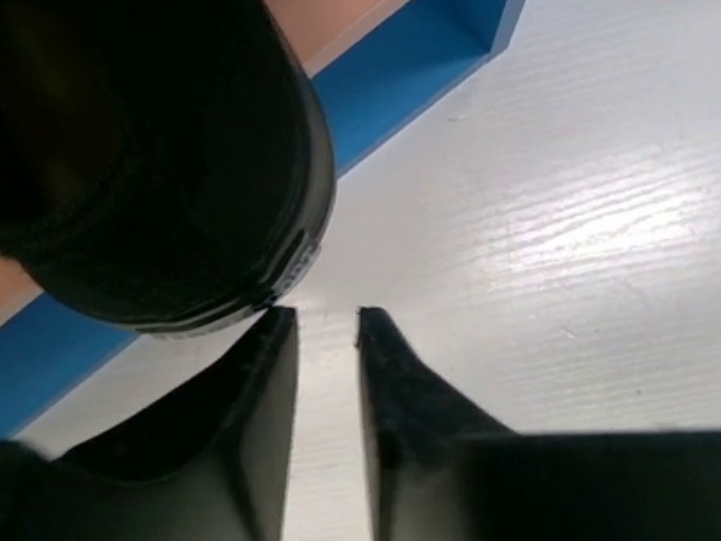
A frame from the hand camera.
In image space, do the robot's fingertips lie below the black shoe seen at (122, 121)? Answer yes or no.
yes
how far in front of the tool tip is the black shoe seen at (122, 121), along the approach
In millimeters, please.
11
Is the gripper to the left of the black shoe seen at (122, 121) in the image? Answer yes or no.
no
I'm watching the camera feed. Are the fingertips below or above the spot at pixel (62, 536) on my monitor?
above
